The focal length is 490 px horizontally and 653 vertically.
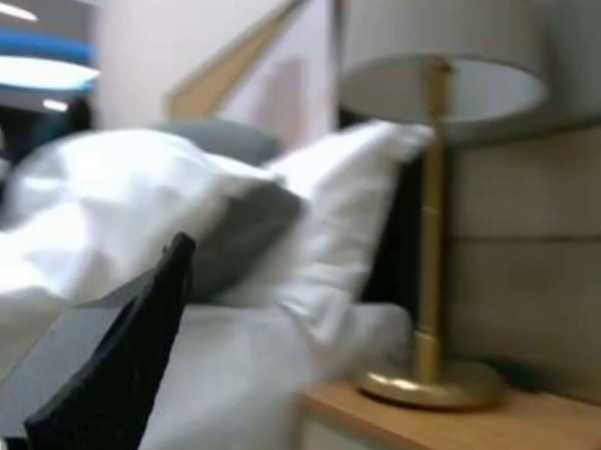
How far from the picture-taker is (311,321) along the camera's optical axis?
0.769m

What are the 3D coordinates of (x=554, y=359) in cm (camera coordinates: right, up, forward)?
(40.6, -16.0, 72.7)

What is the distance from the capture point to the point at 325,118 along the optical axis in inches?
46.77

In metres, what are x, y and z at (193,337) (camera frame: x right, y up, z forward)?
(-0.147, -0.118, 0.701)

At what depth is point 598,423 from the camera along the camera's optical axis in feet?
1.934

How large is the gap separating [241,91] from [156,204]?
3.128ft

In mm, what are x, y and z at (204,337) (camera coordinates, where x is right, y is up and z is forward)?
(-134, -120, 708)

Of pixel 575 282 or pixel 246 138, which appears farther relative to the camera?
pixel 246 138

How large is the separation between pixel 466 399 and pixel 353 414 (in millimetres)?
155

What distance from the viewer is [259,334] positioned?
2.435 feet

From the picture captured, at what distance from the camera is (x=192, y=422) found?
26.03 inches

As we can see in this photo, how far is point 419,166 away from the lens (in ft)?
3.070

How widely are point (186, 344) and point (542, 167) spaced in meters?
0.585

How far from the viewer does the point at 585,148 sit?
0.696 metres

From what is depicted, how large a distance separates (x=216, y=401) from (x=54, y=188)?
31.3 cm

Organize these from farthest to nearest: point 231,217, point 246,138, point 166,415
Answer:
point 246,138 → point 231,217 → point 166,415

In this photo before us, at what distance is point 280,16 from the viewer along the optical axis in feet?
4.635

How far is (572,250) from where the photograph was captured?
2.321 ft

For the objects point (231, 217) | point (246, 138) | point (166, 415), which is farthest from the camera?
point (246, 138)

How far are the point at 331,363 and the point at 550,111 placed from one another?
1.516 ft

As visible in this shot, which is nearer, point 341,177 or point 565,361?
point 565,361

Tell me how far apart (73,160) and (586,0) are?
76.2cm

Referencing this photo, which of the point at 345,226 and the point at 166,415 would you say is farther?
the point at 345,226
